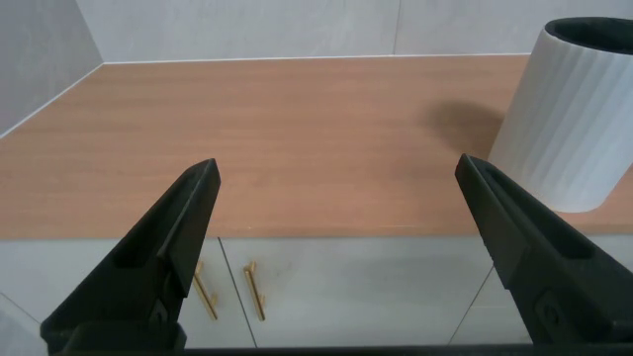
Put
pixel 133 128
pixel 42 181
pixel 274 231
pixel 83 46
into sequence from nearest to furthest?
pixel 274 231 < pixel 42 181 < pixel 133 128 < pixel 83 46

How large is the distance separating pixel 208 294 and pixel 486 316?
53.1 cm

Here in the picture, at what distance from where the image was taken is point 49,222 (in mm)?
418

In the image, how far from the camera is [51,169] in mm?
505

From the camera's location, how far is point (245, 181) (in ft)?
1.545

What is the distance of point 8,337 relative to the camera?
1.923 feet

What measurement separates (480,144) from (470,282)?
229 mm

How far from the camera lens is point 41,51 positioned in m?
0.678

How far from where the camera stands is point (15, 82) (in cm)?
62.3

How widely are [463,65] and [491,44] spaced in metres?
0.121

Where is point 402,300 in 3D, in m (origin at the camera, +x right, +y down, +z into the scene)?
(0.151, 0.208, 0.557)

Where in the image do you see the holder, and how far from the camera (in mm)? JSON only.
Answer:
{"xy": [573, 119], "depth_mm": 350}

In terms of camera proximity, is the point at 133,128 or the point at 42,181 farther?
the point at 133,128

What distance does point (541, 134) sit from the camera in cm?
38.2

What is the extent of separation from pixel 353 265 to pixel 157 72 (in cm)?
69.1

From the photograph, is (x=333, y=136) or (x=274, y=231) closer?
(x=274, y=231)

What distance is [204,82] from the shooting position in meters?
0.751

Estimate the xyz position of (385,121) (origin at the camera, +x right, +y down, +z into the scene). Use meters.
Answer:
(0.130, -0.113, 0.600)
